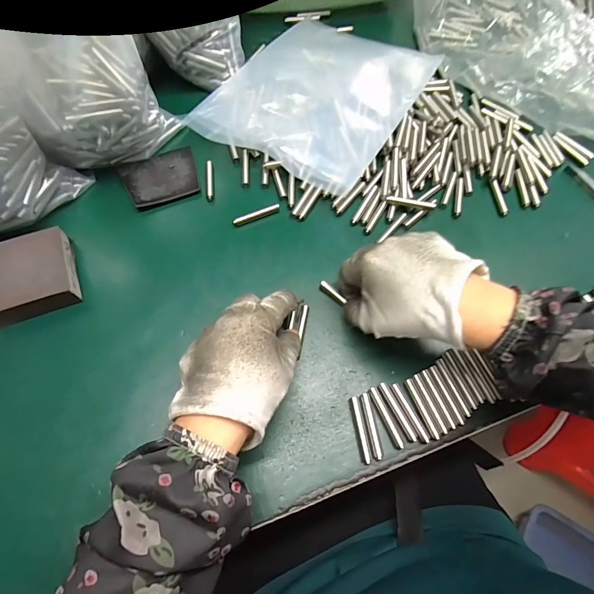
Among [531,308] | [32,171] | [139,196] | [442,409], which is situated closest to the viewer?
[531,308]

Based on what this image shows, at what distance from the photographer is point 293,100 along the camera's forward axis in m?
0.41

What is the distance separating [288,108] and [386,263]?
24.9cm

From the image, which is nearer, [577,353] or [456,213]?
[577,353]

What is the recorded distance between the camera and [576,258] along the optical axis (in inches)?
14.06

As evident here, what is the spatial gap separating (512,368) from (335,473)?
5.63 inches

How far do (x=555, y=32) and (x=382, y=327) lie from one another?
1.293ft

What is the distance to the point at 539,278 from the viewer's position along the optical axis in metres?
0.35

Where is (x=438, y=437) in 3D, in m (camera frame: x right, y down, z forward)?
(0.108, 0.108, 0.277)

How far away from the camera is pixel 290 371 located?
254 millimetres

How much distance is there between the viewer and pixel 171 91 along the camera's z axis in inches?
17.59

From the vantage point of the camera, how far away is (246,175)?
1.255ft

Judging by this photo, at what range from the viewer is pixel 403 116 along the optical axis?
404 millimetres

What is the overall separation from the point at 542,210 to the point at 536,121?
0.13m

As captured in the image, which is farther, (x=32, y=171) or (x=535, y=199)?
(x=535, y=199)

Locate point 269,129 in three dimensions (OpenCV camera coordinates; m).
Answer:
(-0.030, -0.181, 0.391)

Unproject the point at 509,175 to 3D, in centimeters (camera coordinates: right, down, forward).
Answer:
(22.9, -13.2, 39.1)

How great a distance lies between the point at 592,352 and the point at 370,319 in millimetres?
128

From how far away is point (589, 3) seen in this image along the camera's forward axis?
0.56 m

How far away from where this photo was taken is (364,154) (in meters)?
0.39

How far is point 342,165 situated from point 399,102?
0.375 ft

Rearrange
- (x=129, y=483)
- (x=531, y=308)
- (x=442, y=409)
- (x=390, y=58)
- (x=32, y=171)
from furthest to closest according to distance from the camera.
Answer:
(x=390, y=58) > (x=32, y=171) > (x=442, y=409) > (x=531, y=308) > (x=129, y=483)

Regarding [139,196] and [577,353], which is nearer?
[577,353]
